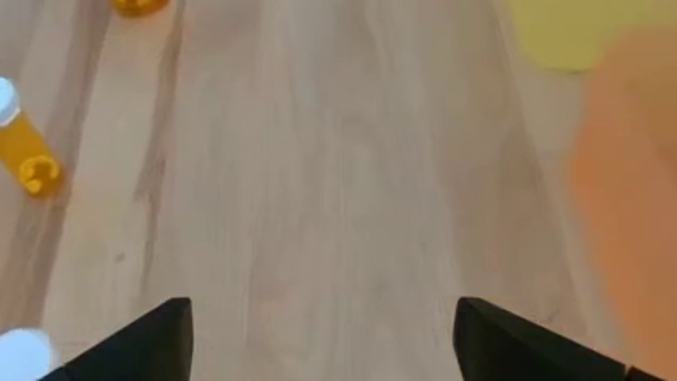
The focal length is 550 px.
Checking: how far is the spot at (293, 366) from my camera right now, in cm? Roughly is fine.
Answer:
22 cm.
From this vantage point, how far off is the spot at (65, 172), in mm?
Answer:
Depth: 272 mm.
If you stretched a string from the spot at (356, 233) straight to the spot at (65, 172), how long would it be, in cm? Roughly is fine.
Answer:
Close to 15 cm.
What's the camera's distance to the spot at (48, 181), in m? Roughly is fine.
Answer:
0.26 m, roughly.
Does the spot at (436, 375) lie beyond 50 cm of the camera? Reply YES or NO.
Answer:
NO
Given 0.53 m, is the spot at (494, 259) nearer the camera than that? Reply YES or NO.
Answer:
YES
